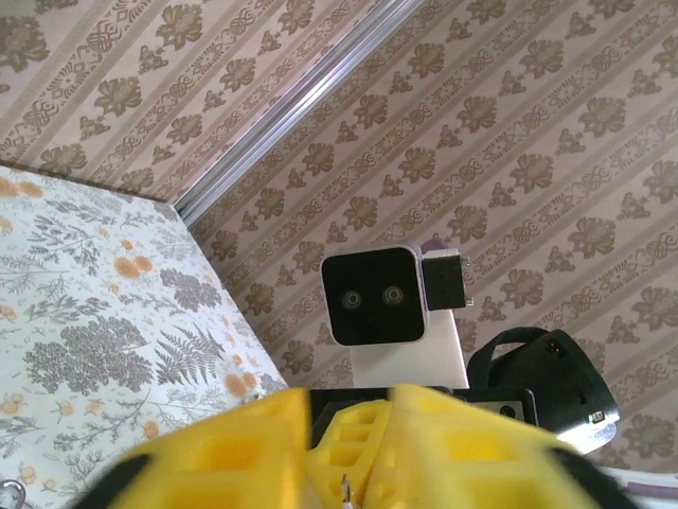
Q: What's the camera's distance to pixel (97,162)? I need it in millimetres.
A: 664 millimetres
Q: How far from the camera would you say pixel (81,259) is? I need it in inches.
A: 21.5 inches
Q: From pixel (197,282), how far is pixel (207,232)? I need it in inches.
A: 7.4 inches
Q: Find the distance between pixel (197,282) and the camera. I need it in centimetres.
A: 73.4 centimetres
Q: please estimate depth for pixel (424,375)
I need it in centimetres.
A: 18.4 centimetres
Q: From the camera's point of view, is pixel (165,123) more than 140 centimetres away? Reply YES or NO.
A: NO
